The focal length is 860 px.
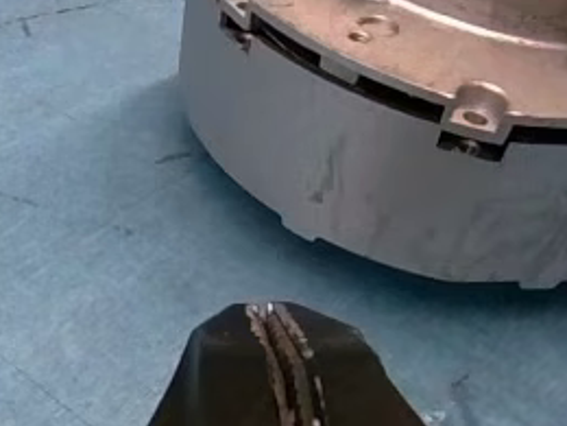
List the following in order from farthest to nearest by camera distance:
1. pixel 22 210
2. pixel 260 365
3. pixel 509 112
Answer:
1. pixel 22 210
2. pixel 509 112
3. pixel 260 365

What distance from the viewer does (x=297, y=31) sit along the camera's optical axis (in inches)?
4.67

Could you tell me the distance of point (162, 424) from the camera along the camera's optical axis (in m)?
0.080

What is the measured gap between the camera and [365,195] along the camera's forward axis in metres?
0.123

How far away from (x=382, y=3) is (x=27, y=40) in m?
0.079

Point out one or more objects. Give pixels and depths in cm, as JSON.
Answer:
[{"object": "grey motor housing", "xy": [452, 184], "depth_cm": 11.8}]

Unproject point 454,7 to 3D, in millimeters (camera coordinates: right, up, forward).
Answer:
(24, 29, 125)

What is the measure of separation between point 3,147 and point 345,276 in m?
0.062

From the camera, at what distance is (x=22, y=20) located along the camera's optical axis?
0.585ft

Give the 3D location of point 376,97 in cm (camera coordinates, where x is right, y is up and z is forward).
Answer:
(1.2, 1.5, 11.6)

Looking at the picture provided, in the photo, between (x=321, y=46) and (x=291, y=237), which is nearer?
(x=321, y=46)

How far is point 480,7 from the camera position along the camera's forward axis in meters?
0.124

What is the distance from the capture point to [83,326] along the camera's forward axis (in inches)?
4.53

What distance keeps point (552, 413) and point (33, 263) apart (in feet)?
0.246

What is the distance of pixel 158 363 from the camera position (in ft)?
0.369

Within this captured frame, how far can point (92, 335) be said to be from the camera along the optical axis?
0.114 meters

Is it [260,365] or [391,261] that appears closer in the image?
[260,365]
